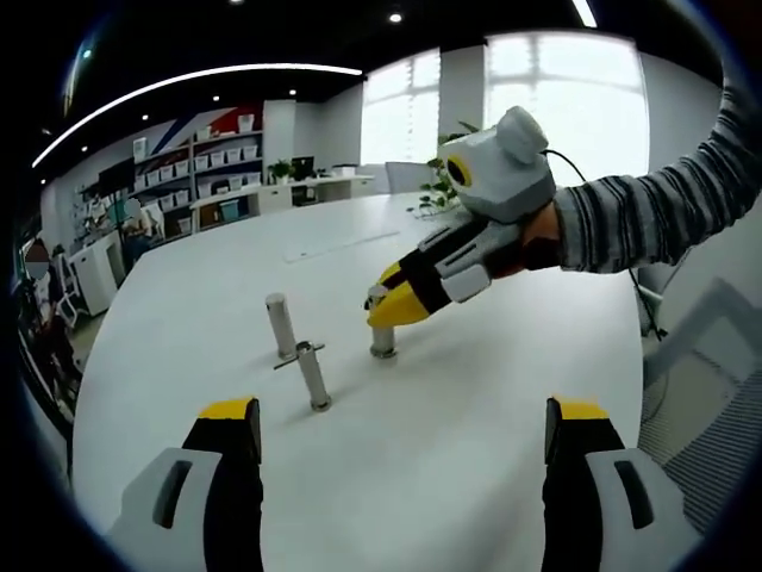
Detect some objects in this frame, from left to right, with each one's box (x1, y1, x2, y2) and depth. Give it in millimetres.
- white storage bin: [194, 155, 210, 172]; 3135 mm
- white storage bin: [211, 151, 225, 167]; 3319 mm
- white storage bin: [225, 148, 242, 163]; 3506 mm
- white storage bin: [229, 175, 244, 191]; 3765 mm
- white storage bin: [237, 114, 255, 133]; 3402 mm
- white storage bin: [243, 145, 258, 161]; 3741 mm
- green potted plant: [268, 160, 294, 185]; 2736 mm
- gray chair: [386, 162, 436, 194]; 1409 mm
- green potted plant: [419, 122, 480, 212]; 762 mm

